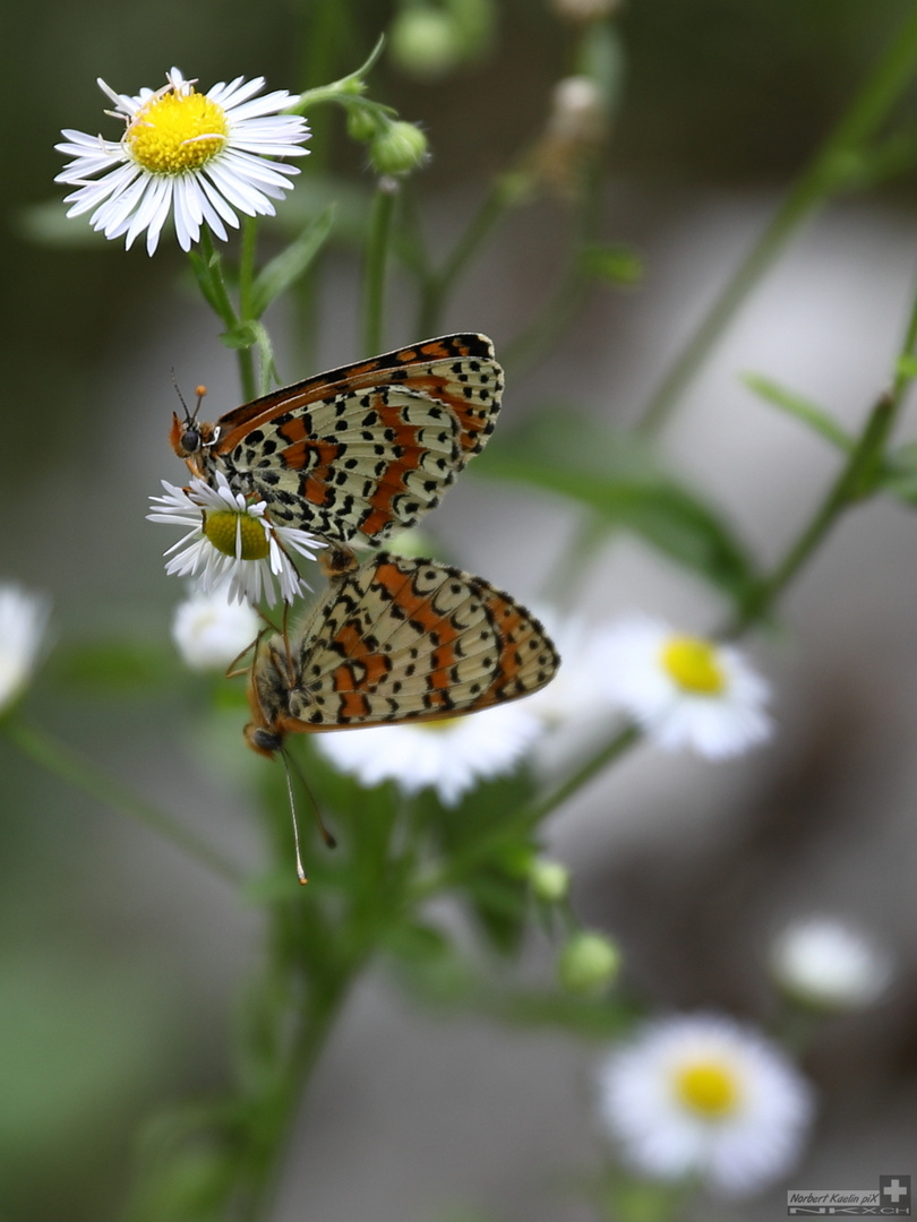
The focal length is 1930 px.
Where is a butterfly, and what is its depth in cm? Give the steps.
Position in the image: (356, 439)
Edge pixels: (193, 473), (498, 399)
Span in pixels = √((498 - 193)² + (473 - 399)²) = 314 px
Real span ≈ 2.1 cm
Distance = focal length × real span / span in pixels = 1930 × 2.1 / 314 = 12.9 cm
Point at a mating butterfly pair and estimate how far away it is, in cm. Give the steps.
Position in the image: (362, 499)
Edge pixels: (351, 367), (402, 719)
Span in pixels = √((402 - 351)² + (719 - 367)²) = 356 px
Real span ≈ 2.5 cm
Distance = focal length × real span / span in pixels = 1930 × 2.5 / 356 = 13.6 cm
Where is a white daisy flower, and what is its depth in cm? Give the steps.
Position in the image: (183, 158)
Edge pixels: (57, 181), (306, 127)
Span in pixels = √((306 - 57)² + (181 - 127)²) = 255 px
Real span ≈ 1.7 cm
Distance = focal length × real span / span in pixels = 1930 × 1.7 / 255 = 12.9 cm
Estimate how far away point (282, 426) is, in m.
0.128
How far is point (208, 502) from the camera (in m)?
0.125
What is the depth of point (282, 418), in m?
0.127
